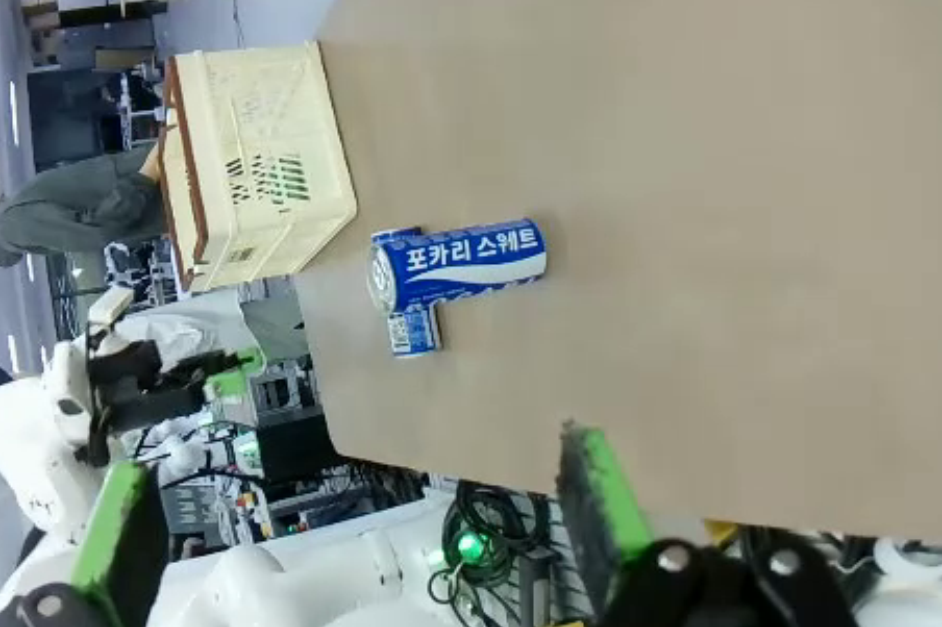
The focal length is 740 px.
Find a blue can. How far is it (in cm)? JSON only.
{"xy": [419, 271], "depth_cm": 54.1}
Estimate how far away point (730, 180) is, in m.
0.381
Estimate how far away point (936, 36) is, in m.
0.244
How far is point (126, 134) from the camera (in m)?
5.512
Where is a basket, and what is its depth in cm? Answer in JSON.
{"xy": [257, 186], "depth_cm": 91.7}
